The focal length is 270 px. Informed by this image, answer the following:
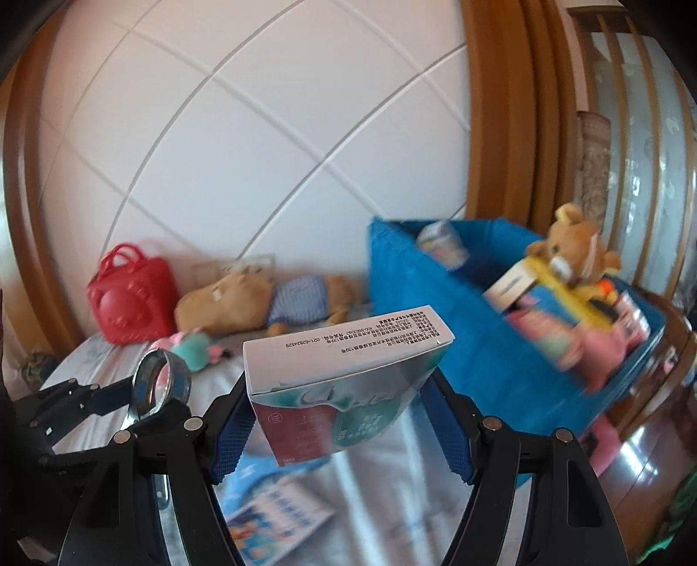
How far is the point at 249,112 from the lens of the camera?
1.797 feet

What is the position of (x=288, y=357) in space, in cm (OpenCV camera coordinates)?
(-1.7, 1.9, 7.9)

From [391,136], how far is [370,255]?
36.1 centimetres

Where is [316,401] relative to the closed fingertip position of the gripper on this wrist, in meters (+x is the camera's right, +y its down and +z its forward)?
(-0.010, -0.002, -0.047)

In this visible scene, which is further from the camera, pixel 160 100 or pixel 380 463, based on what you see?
pixel 160 100

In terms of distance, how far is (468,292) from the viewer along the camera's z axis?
0.287 m

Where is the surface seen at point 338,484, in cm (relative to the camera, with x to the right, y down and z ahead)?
(-0.7, 30.0, 35.0)

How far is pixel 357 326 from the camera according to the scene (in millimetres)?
91

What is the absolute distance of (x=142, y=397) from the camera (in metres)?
0.133

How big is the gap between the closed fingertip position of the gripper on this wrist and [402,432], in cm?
38.9

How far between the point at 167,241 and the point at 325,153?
20.42 inches

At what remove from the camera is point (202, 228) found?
66.7 centimetres

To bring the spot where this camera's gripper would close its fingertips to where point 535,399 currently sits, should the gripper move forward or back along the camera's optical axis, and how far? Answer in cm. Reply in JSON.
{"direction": "forward", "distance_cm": 4.4}

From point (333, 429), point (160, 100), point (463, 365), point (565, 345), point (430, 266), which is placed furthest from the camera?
point (160, 100)

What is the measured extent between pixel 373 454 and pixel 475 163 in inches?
30.15

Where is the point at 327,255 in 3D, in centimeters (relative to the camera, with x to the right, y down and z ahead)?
(-4.6, -11.8, 78.4)

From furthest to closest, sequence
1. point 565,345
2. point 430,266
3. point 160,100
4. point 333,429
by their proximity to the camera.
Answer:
1. point 160,100
2. point 430,266
3. point 565,345
4. point 333,429

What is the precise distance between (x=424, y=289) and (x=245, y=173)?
553 millimetres

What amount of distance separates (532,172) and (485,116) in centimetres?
23.1

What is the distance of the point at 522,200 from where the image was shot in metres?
0.656

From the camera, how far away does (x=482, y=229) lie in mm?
671

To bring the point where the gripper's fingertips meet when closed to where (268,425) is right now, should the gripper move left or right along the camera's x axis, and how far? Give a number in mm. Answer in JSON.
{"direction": "left", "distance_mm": 28}

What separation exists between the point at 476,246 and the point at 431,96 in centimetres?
47.0

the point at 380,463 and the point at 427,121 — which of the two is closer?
the point at 380,463

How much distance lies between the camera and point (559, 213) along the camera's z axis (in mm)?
299

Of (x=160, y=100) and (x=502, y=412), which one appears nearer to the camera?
(x=502, y=412)

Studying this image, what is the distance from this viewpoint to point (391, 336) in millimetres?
88
